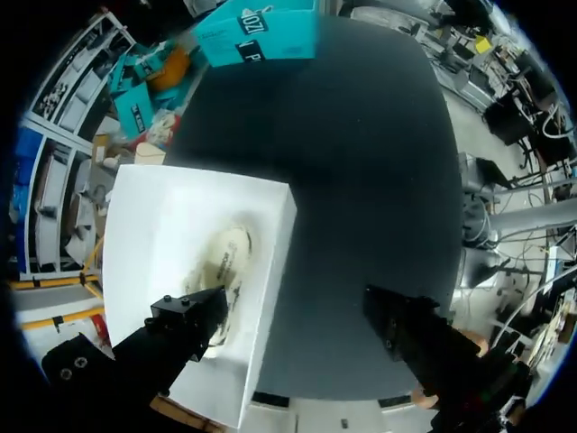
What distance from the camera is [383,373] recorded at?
0.913 ft

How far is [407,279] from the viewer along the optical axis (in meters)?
0.296

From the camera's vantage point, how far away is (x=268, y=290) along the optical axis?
0.187 metres

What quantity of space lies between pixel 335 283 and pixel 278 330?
0.440 ft

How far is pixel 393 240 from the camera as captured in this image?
1.002 ft

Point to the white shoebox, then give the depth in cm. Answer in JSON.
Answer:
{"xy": [149, 226], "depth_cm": 31.3}

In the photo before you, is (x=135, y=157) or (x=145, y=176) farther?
(x=135, y=157)

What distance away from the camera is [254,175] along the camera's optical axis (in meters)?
0.332

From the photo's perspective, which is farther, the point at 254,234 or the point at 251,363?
the point at 254,234

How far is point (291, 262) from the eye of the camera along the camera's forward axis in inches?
12.30

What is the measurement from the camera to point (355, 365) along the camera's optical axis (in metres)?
0.286

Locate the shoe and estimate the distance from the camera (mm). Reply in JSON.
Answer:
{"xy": [226, 262], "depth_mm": 296}

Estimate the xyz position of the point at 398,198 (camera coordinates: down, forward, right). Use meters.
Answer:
(-0.044, 0.310, 0.192)

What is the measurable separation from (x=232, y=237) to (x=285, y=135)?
0.210 m

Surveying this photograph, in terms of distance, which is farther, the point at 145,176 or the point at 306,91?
the point at 306,91

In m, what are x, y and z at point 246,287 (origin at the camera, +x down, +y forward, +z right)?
(0.114, 0.313, -0.083)

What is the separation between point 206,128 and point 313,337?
1.561 feet

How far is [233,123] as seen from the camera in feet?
1.137

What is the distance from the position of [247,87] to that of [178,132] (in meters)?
0.195
